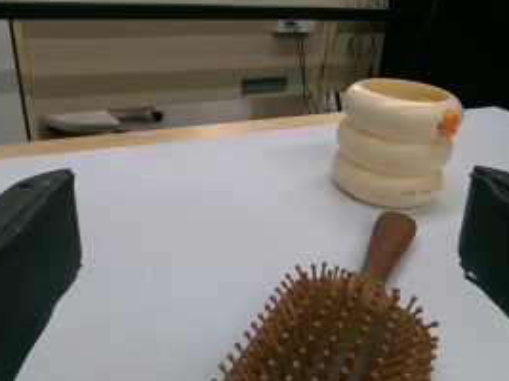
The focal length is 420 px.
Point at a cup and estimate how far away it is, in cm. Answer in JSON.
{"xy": [397, 141], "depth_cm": 34.8}
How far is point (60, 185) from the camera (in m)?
0.085
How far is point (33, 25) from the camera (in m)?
1.285
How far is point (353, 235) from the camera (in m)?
0.334
